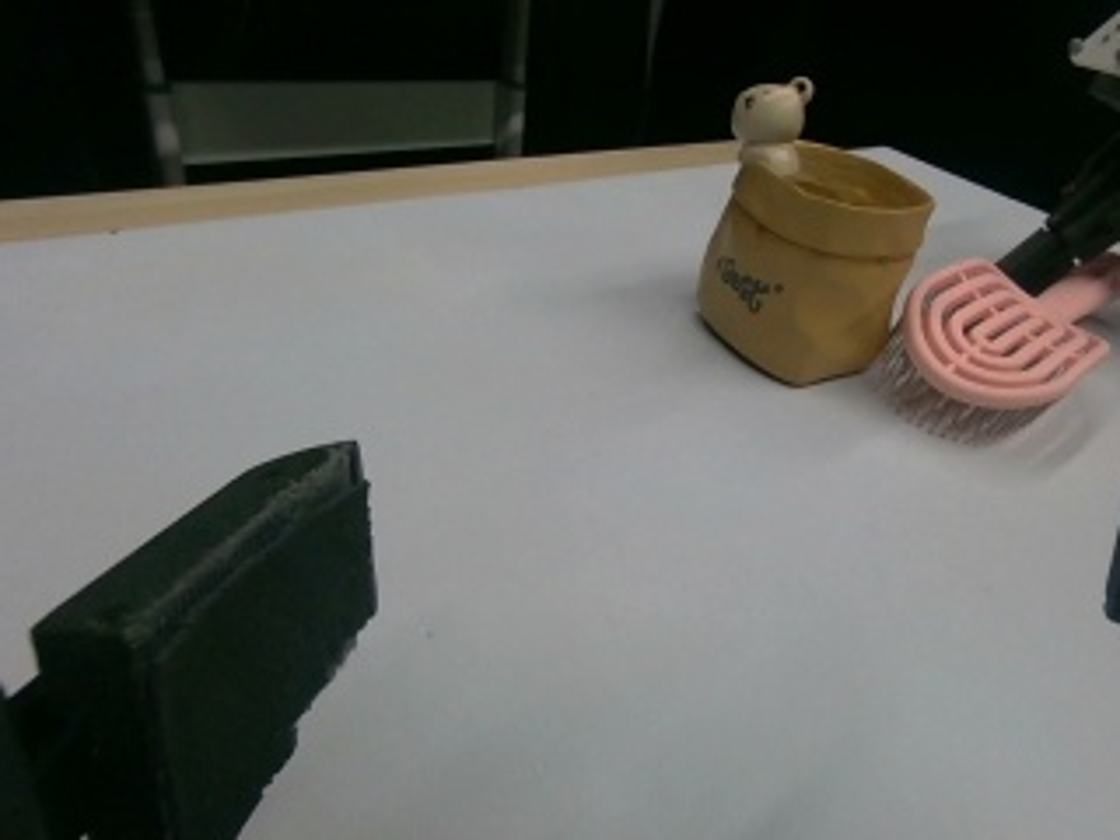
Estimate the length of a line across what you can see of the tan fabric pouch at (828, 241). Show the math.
Real size ≈ 7.5 cm
Endpoints: (725, 207), (908, 268)
Size in the image = √((908 − 725)² + (268 − 207)²) = 193 px
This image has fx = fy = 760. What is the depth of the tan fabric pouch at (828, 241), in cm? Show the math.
Depth = focal length × real size ÷ size in the image = 760 × 7.5 ÷ 193 = 29.5 cm
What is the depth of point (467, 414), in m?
0.258
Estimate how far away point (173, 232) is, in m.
0.319
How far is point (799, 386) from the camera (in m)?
0.312
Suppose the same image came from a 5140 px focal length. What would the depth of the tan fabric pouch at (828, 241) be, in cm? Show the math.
Depth = focal length × real size ÷ size in the image = 5140 × 7.5 ÷ 193 = 199.7 cm
